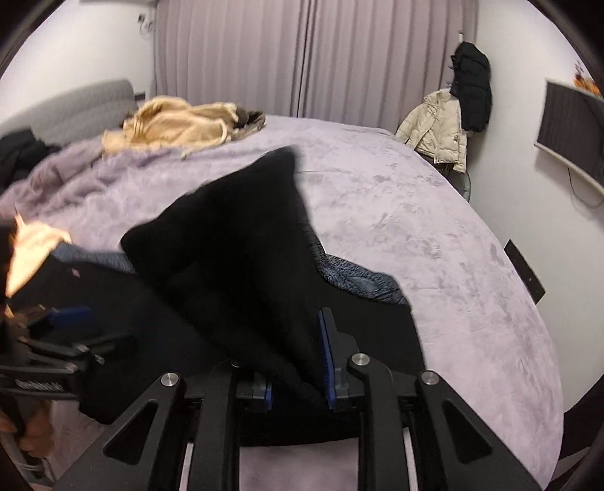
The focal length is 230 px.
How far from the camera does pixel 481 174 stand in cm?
119.0

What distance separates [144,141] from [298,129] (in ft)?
2.263

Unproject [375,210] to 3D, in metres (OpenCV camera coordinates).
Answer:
(0.152, -0.091, 0.418)

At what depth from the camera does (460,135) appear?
1.129 metres

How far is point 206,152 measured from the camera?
63.5cm

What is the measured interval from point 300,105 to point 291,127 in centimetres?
78.3

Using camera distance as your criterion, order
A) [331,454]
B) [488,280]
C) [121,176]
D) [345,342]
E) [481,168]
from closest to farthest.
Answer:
[345,342]
[331,454]
[488,280]
[121,176]
[481,168]

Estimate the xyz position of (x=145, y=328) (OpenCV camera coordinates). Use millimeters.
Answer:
(-148, 69, 187)

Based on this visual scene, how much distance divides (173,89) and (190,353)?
2.340 meters

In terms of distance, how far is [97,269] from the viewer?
234 millimetres

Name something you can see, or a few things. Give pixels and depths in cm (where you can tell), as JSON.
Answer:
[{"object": "cream jacket", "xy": [438, 128], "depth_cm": 129.1}, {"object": "pants", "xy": [234, 242]}, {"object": "black coat", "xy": [472, 83]}]

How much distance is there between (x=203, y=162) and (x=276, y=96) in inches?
53.61

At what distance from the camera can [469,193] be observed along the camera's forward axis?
1349 mm

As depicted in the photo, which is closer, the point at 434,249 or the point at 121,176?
the point at 434,249

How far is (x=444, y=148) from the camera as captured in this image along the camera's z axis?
1.246 metres

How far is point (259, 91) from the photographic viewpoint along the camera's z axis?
146.3cm

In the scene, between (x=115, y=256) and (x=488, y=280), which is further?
(x=488, y=280)

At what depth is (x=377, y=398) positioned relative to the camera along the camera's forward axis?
5.5 cm
